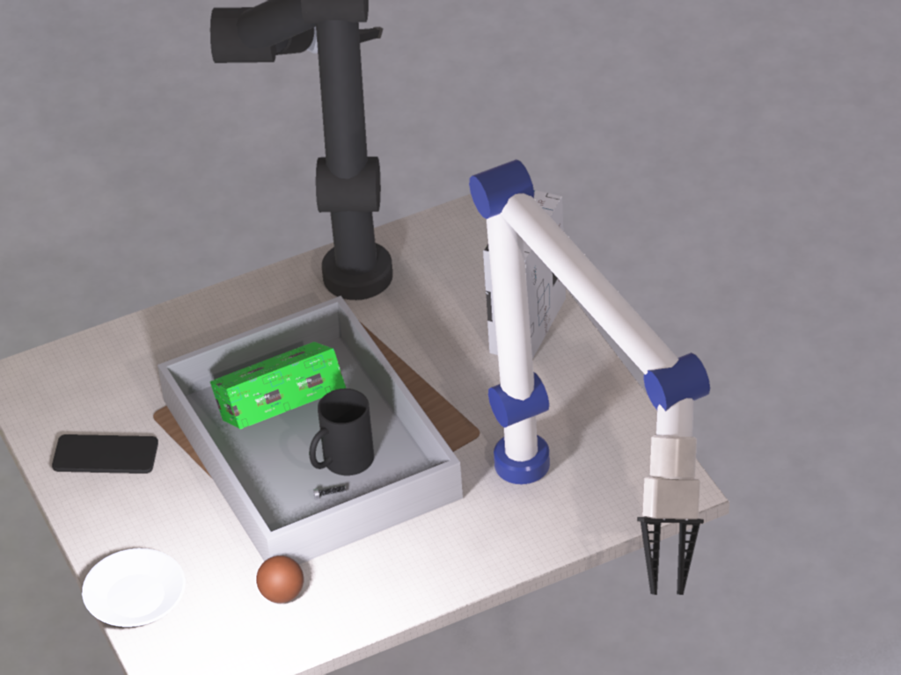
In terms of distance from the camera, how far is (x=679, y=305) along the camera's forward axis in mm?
5420

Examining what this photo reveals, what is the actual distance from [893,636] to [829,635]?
0.105m

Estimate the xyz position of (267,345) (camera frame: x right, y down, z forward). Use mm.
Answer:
(-275, 13, 4373)

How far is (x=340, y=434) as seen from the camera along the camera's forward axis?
4.163 metres

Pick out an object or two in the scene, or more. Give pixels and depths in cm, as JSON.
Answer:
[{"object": "mug", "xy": [343, 432], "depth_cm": 416.0}, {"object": "bolt", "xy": [327, 491], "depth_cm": 418.6}]

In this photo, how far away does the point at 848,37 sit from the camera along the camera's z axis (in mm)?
5972

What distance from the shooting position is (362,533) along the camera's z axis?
412.8 cm

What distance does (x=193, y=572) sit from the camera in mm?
4108

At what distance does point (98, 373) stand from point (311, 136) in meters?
1.517

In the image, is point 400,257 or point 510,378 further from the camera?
point 400,257

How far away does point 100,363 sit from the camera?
4427 mm

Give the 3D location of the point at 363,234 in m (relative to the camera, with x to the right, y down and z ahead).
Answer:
(-0.132, -0.157, 4.437)

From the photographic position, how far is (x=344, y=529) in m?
4.104

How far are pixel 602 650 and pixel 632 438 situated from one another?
68.6cm

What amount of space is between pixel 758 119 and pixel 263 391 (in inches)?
73.44

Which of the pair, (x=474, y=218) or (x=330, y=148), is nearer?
(x=330, y=148)

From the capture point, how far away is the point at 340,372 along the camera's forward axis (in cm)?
427.4

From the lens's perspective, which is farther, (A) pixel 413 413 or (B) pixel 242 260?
(B) pixel 242 260
